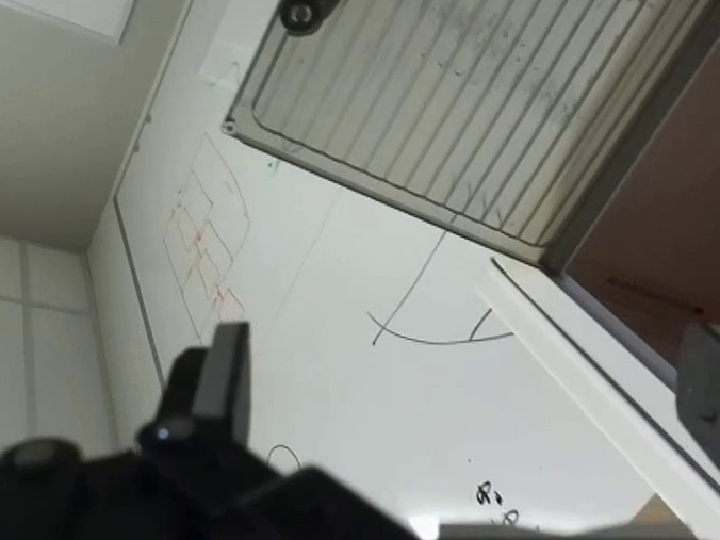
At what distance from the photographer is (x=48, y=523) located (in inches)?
3.68

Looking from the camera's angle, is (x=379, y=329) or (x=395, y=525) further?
(x=379, y=329)

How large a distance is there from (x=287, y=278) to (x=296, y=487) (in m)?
1.220

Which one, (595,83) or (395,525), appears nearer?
(395,525)

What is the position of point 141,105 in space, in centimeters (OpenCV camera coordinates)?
(-66.7, -50.0, 233.4)

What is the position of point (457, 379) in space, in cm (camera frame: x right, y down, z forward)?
(11.0, 12.5, 90.1)

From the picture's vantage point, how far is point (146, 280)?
76.64 inches

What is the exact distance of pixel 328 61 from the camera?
0.363 m

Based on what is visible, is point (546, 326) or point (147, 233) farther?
point (147, 233)

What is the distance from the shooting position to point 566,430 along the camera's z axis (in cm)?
76.0

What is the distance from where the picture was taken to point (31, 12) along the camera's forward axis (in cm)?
209.0

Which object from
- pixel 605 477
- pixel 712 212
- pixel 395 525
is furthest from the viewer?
pixel 605 477

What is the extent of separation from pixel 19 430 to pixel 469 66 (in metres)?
1.708

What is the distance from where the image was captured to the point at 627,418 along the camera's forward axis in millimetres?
352

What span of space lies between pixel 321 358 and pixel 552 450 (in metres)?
0.462

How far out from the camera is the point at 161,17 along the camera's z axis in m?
2.228

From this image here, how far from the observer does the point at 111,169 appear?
240.7 centimetres

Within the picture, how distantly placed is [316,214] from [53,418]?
101.0 centimetres

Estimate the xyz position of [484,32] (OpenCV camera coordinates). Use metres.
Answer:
(0.058, -0.112, 0.371)

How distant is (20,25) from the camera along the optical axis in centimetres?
209.7

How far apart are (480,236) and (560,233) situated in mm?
42

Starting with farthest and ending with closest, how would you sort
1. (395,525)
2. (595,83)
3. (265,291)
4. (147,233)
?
1. (147,233)
2. (265,291)
3. (595,83)
4. (395,525)

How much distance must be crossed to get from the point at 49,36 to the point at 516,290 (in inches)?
81.50
